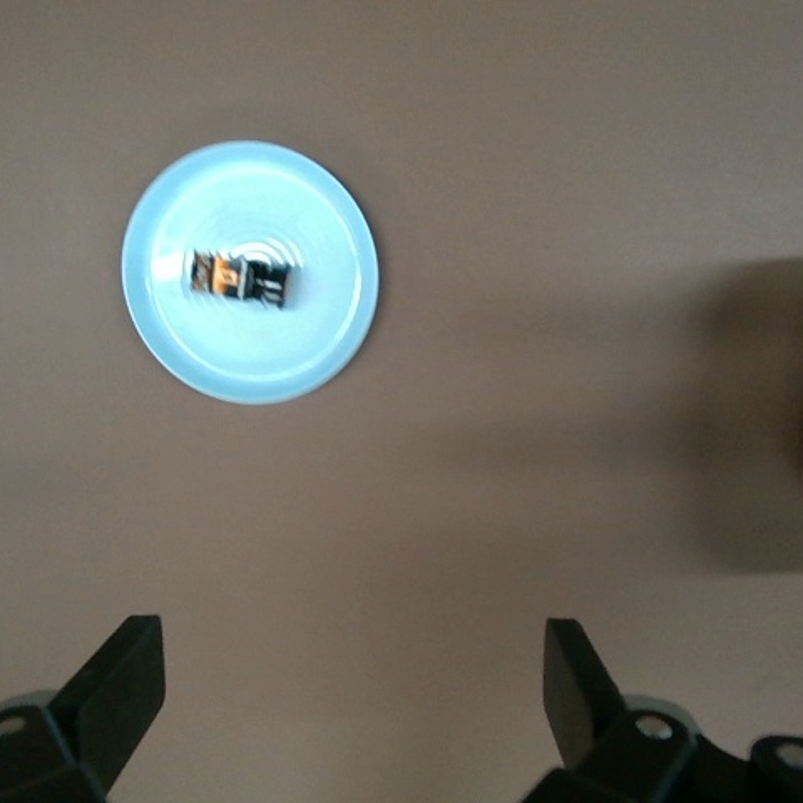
- Estimate how far from the lens the light blue plate is.
- 47.0cm
- Please work out how wide the light blue plate is.
- 18.5cm
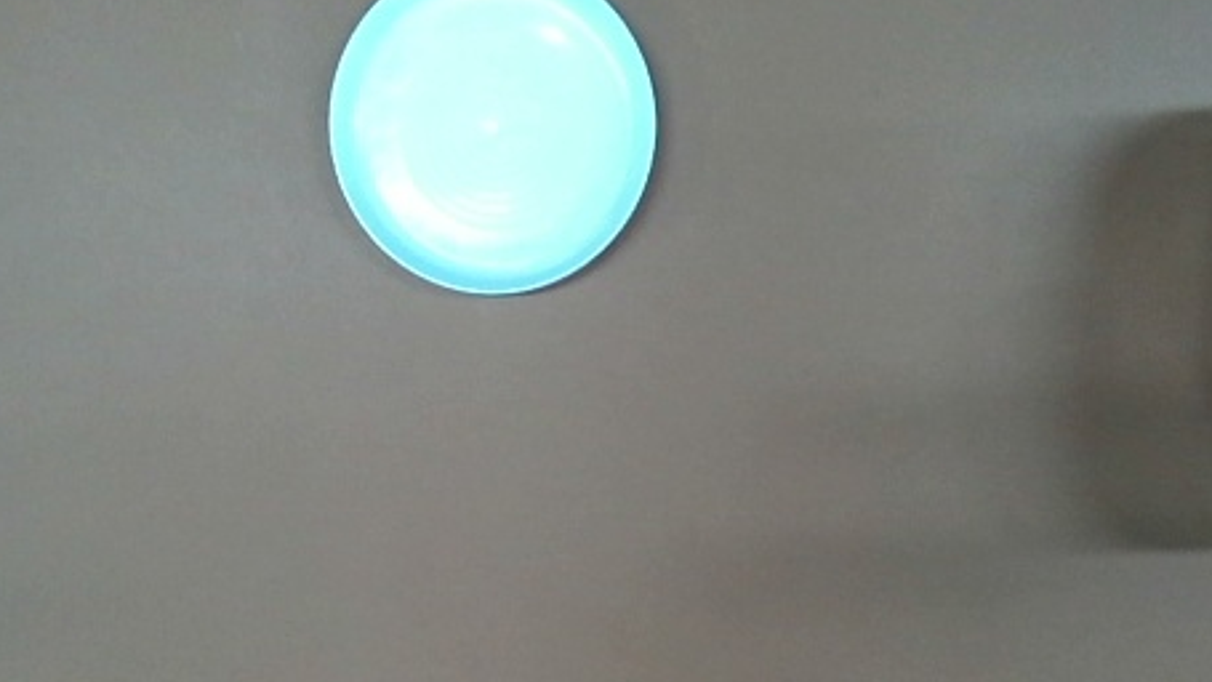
- Estimate how far from the lens the light blue plate is.
- 59.0cm
